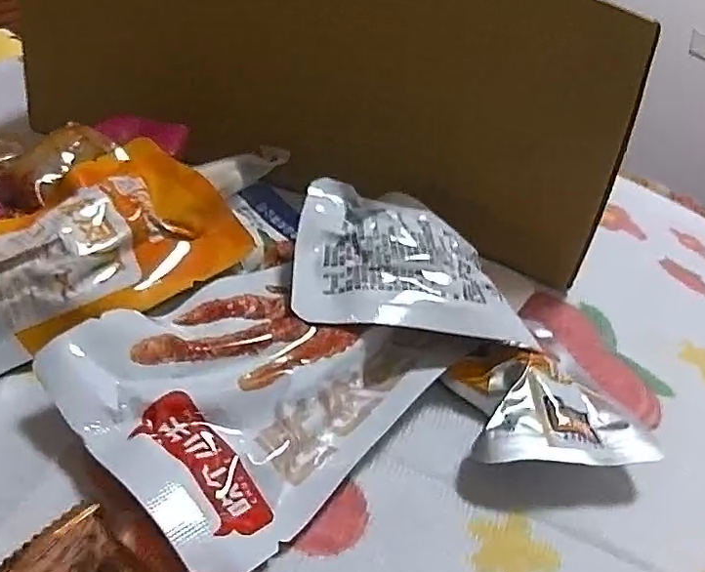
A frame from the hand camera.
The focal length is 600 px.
[request] The point at [659, 189] vs the point at [59, 216], which is nearer the lens? Use a full sentence.
[reply] Between the point at [59, 216] and the point at [659, 189], the nearer to the camera turns out to be the point at [59, 216].
[request] Depth estimate for the point at [84, 452], please. Round it. Use a full sentence.
[reply] In this image, the depth of the point at [84, 452] is roughly 13 centimeters.
[request] Estimate depth: the point at [160, 53]. Round it. Use a full sentence.
[reply] The distance between the lens and the point at [160, 53] is 26 centimeters.
[request] depth of the point at [502, 439]
Round it. Use a full sentence.
[reply] The depth of the point at [502, 439] is 15 centimeters.
[request] How distant is the point at [502, 439] from the point at [128, 430]? Round it. Use a full sentence.
[reply] The distance of the point at [128, 430] from the point at [502, 439] is about 9 centimeters.
